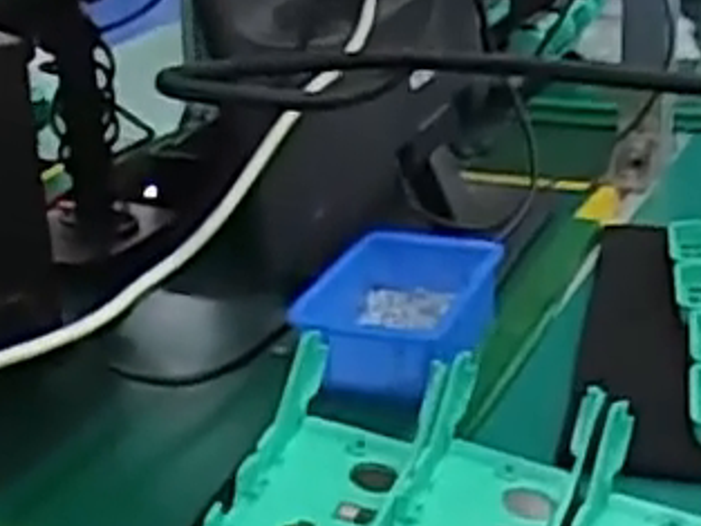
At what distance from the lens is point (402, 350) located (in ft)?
2.468

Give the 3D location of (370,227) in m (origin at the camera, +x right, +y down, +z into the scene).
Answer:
(0.013, -0.024, 0.877)

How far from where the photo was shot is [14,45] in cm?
74.5

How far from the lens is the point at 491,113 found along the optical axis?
4.246ft

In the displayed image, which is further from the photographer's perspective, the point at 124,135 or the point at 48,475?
the point at 124,135

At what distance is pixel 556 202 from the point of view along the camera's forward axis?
103.1 cm

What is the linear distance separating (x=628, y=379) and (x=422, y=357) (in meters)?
0.212

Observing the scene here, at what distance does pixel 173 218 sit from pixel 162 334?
0.624 feet

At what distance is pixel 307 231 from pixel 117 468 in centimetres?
19.9

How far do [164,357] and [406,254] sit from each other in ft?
0.562

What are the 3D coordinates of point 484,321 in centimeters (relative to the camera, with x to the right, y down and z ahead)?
(8.5, 3.7, 84.5)

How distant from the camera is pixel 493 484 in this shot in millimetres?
678

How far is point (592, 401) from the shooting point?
667 millimetres

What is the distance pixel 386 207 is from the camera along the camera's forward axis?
34.15 inches

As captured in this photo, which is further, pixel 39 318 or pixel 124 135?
pixel 124 135

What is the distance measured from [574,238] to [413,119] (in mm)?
153

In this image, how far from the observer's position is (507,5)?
1477 mm

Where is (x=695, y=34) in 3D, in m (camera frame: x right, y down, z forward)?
(0.386, -0.257, 1.494)

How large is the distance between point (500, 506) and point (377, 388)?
0.135 meters

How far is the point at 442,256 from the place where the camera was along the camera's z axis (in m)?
0.857
